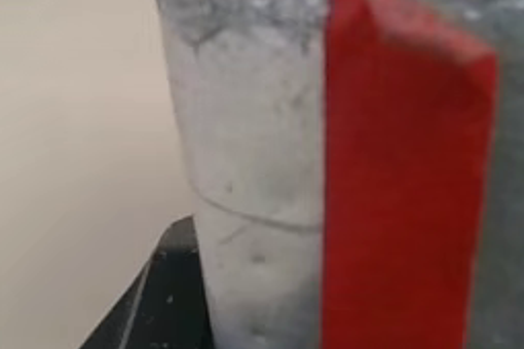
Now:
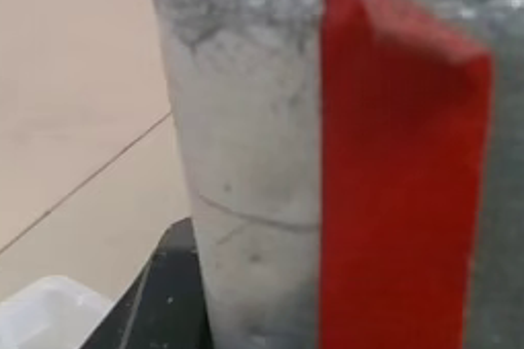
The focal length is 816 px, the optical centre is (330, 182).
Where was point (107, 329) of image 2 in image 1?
on the gripper
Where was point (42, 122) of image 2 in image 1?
out of view
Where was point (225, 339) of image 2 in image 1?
on the gripper
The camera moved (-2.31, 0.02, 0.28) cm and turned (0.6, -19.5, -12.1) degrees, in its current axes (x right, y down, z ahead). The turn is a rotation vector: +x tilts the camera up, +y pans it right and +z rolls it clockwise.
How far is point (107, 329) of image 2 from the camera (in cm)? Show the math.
Same point in image 1: it moves with the camera, so can't triangulate
Depth by eye ~ 7.0 cm
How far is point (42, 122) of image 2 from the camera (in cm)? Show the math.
Same point in image 1: out of view, so can't triangulate
Depth by eye ~ 43.8 cm
